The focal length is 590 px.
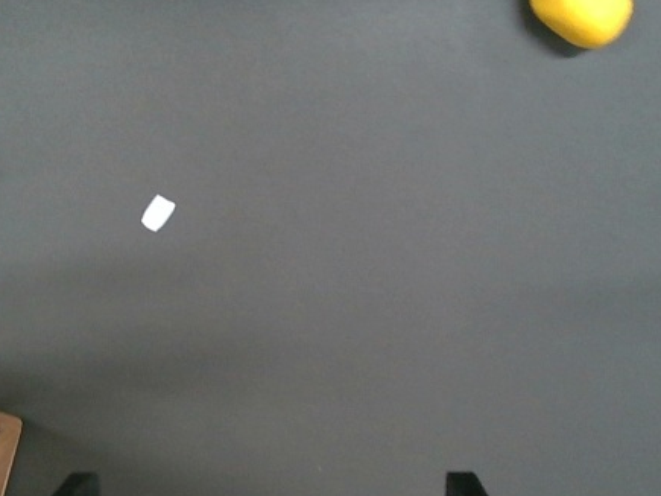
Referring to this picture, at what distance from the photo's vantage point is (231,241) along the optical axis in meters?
0.503

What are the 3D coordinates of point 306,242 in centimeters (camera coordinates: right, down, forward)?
(-2.1, -0.4, 51.1)

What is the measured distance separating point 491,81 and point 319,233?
189 mm

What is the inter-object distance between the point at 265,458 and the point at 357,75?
36.3 centimetres

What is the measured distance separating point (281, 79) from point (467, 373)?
316 mm

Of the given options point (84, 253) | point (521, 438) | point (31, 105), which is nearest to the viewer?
point (31, 105)

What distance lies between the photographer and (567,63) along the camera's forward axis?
49.6 cm

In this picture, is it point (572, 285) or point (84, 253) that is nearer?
point (84, 253)

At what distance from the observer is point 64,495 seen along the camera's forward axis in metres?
0.122

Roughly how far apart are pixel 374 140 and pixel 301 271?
0.128m

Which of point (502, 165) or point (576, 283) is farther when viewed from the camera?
point (576, 283)

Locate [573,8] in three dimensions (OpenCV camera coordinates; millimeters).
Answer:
(176, -173, 440)

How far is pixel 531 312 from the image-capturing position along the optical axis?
1.802ft

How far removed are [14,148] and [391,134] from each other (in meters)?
0.308

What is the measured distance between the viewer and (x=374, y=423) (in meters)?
0.561

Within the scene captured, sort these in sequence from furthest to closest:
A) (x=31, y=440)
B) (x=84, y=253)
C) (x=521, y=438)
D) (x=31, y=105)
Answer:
1. (x=521, y=438)
2. (x=31, y=440)
3. (x=84, y=253)
4. (x=31, y=105)

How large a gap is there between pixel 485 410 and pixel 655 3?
1.245 ft

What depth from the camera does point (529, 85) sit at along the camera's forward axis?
0.498m

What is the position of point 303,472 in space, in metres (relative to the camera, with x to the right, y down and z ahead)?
(-0.027, 0.222, 0.567)

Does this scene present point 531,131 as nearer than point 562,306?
Yes

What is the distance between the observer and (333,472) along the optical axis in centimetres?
57.1

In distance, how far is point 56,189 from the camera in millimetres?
478

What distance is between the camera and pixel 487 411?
571 mm
